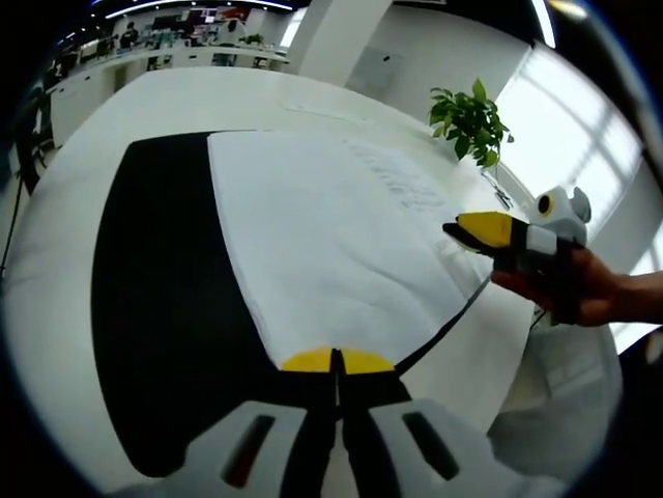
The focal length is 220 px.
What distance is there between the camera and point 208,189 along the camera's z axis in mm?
163

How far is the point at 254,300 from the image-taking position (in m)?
0.12

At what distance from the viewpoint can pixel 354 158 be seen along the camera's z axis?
29.2 centimetres

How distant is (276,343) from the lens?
0.365 ft

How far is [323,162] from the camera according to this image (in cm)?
25.2

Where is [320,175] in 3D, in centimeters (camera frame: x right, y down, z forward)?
(-1.5, -8.0, 23.0)

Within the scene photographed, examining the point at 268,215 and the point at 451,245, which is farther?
the point at 451,245

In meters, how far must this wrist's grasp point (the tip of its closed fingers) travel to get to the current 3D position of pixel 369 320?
0.04

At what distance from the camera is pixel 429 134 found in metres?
0.97

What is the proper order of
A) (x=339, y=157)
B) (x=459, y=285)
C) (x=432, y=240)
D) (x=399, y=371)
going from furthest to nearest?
(x=339, y=157) → (x=432, y=240) → (x=459, y=285) → (x=399, y=371)

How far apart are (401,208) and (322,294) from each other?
0.526ft

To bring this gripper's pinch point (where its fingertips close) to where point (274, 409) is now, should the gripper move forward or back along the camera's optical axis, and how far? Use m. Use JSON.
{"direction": "back", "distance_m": 0.058}

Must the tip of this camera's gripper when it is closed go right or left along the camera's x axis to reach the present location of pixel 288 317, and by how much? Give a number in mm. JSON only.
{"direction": "left", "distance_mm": 31}

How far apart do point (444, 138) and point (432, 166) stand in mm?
379

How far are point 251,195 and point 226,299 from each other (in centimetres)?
9.6

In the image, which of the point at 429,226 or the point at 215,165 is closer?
the point at 215,165

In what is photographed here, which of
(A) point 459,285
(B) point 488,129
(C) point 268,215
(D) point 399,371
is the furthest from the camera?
(B) point 488,129

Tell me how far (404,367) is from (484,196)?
0.72m

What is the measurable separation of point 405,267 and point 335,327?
0.09 m

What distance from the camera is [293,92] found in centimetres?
48.5

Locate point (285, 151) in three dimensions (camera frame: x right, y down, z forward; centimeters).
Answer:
(-5.8, -11.7, 24.0)

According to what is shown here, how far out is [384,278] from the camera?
0.556ft

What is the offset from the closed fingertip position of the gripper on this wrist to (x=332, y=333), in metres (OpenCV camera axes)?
(-0.005, -0.007, 0.011)

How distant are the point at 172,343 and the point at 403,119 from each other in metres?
1.15

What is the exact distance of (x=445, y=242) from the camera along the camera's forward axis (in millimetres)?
245

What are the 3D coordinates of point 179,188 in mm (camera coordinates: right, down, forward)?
(-135, -53, 151)
